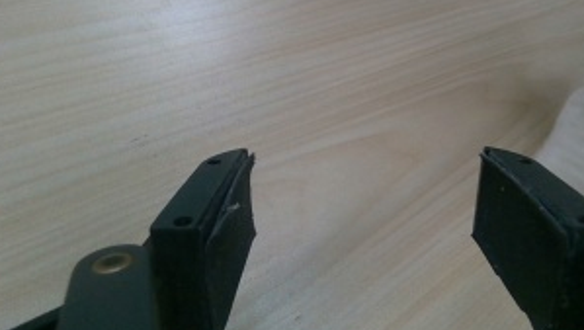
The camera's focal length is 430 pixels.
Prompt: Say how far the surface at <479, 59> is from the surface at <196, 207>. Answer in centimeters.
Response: I get 21.5 centimeters.

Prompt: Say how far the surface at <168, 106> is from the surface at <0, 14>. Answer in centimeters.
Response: I get 9.8 centimeters.

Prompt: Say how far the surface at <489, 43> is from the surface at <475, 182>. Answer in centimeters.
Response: I get 11.1 centimeters.

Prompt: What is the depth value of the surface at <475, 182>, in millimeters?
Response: I'd say 181 millimeters.

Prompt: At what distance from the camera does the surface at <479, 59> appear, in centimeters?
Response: Close to 23.5 centimeters.

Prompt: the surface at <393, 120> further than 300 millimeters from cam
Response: No

